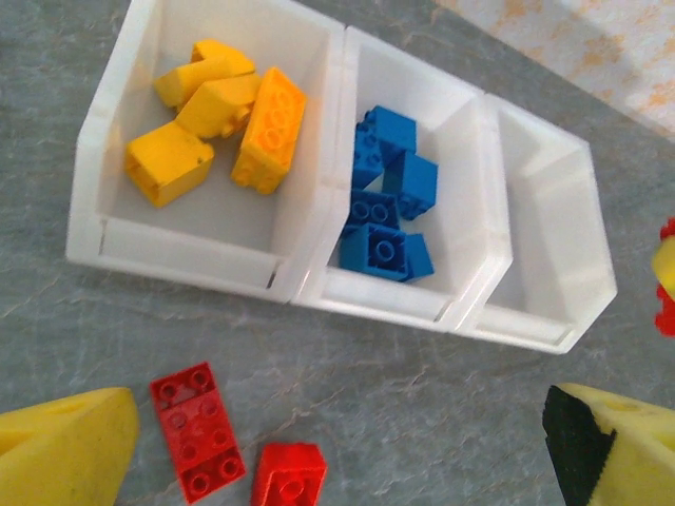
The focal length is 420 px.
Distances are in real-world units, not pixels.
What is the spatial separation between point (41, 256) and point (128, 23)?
13.2cm

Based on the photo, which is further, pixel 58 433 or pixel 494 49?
pixel 494 49

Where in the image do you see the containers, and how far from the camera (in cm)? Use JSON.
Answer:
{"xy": [191, 248], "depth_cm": 21.9}

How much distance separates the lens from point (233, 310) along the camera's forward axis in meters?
0.263

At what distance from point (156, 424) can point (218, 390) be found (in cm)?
3.7

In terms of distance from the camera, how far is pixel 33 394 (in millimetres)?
206

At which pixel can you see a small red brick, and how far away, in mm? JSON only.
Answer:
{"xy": [287, 475], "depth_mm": 219}

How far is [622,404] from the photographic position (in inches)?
3.13

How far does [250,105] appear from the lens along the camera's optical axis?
0.853 ft

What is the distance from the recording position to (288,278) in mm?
240

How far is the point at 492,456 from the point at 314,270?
0.679 feet

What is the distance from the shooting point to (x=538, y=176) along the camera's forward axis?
391mm

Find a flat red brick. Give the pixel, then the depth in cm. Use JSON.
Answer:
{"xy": [198, 427], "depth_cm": 21.5}

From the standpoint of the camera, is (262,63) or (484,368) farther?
(484,368)

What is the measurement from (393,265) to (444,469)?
150 millimetres

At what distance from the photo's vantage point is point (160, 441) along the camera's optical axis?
0.223 meters

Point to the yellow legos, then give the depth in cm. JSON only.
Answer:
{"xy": [216, 117], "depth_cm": 24.7}

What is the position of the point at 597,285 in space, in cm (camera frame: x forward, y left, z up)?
(31.8, -20.5, -2.4)

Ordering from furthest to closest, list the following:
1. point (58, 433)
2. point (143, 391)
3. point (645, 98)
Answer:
point (645, 98)
point (143, 391)
point (58, 433)

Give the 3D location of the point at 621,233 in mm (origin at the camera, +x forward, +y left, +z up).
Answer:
(489, -345, 24)

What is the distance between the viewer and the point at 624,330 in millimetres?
432

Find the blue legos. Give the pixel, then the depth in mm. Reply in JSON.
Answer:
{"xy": [385, 201], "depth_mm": 315}
